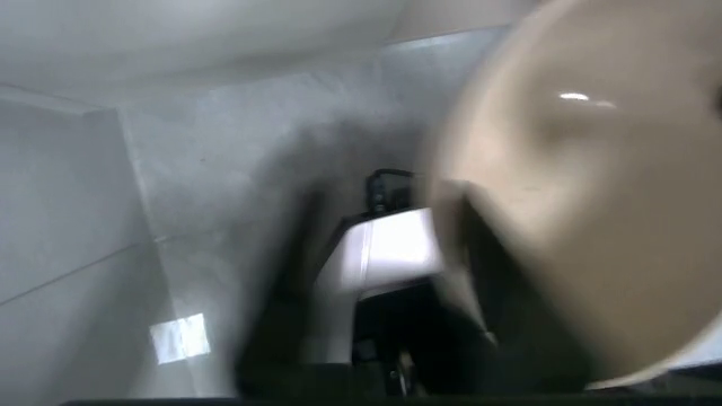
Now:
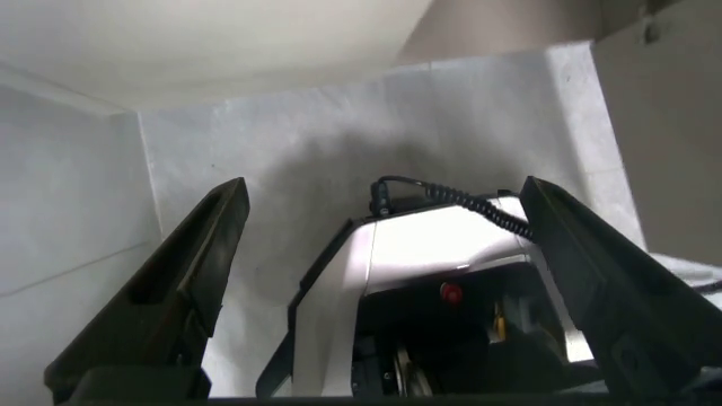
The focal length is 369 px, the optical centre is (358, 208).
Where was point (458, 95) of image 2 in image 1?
[463, 73]
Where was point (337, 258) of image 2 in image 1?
[333, 259]
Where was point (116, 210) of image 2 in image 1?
[98, 214]
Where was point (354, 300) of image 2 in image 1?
[350, 304]
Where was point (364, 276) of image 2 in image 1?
[361, 277]
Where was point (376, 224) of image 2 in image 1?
[370, 223]
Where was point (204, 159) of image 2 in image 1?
[192, 154]
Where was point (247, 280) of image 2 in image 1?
[244, 279]
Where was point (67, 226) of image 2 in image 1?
[38, 237]
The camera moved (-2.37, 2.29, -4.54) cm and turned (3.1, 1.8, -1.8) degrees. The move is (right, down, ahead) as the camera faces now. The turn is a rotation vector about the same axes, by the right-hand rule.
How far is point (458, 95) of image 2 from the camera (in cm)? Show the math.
In image 1: (463, 73)
Lens distortion: small
Corrected for the turn = (463, 73) rotated by (-3.1, -1.8, 1.8) degrees = (453, 99)
Shift in x = 453 - 458 = -5 px, too small to triangulate
Depth by eye ~ 74.8 cm
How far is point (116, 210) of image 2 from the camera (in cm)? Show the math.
In image 1: (98, 214)
Lens distortion: small
Corrected for the turn = (98, 214) rotated by (-3.1, -1.8, 1.8) degrees = (79, 226)
Shift in x = 79 - 116 = -37 px
Pixels from centre = 79 - 358 = -279 px
Depth = (focal length * move right - pixels from centre * move ahead) / shift = (369 * (-2.37) - (-279) * (-4.54)) / (-37) = (-874.53 - 1266.66) / (-37) = -2141.19 / (-37) = 57.9 cm
